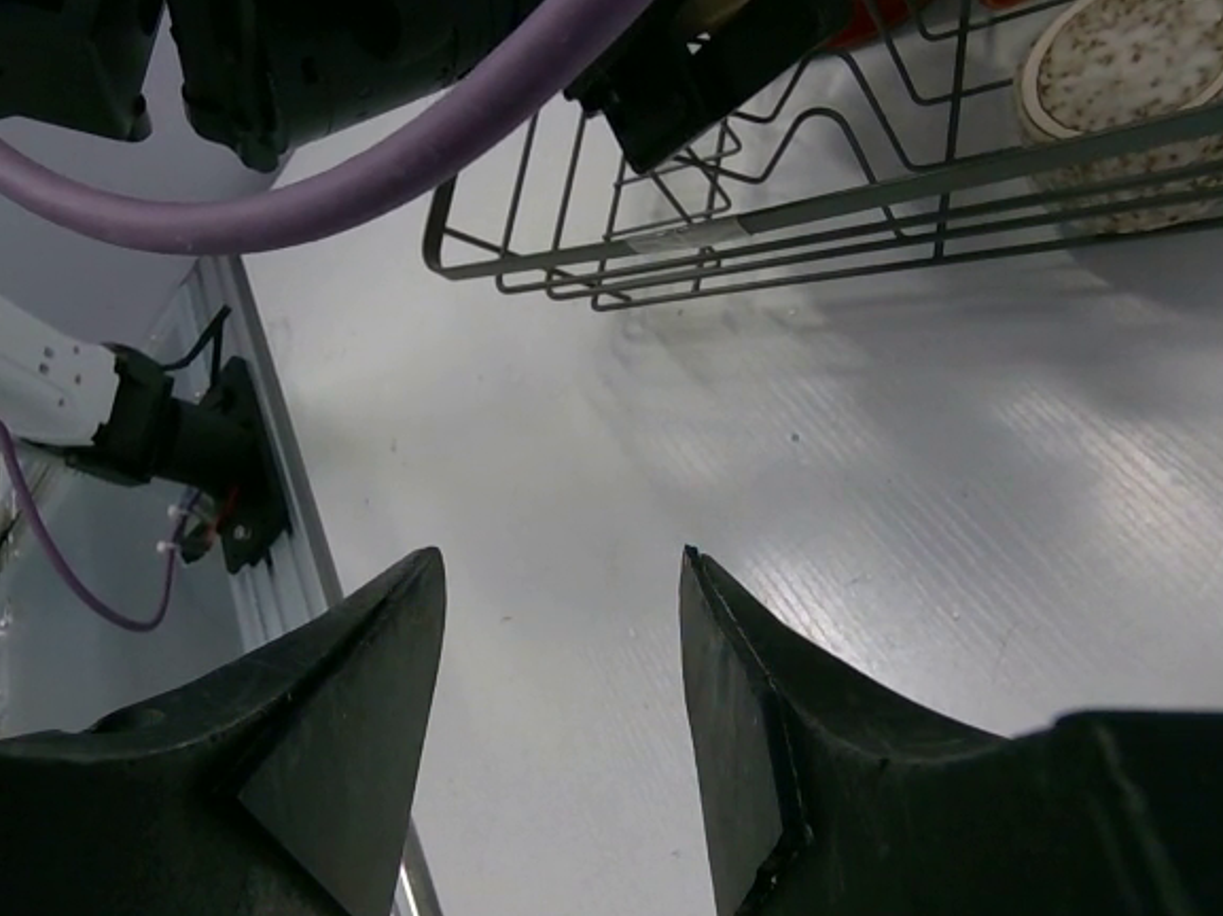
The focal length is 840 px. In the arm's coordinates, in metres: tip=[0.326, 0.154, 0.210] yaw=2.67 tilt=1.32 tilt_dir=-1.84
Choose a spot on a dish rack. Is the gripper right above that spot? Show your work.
Dish rack: pixel (848, 132)
Spot straight below the gripper: (935, 680)
Gap right in the picture ~ 0.004 m
Gap up in the picture ~ 0.225 m
Picture right, in the arm's axes = (cos(yaw), sin(yaw)) = (cos(2.67), sin(2.67)) = (-0.891, 0.454)
Picture up, in the arm's axes = (-sin(yaw), cos(yaw)) = (-0.454, -0.891)
Move = gap right * picture right + gap up * picture up = 0.004 * (-0.891, 0.454) + 0.225 * (-0.454, -0.891) = (-0.106, -0.199) m
Target = tip + move = (0.326, 0.154) + (-0.106, -0.199) = (0.220, -0.045) m
Length of the move = sqrt((-0.106)**2 + (-0.199)**2) = 0.225 m
Lined up (within 0.02 m)? 0.225 >= 0.02, so no
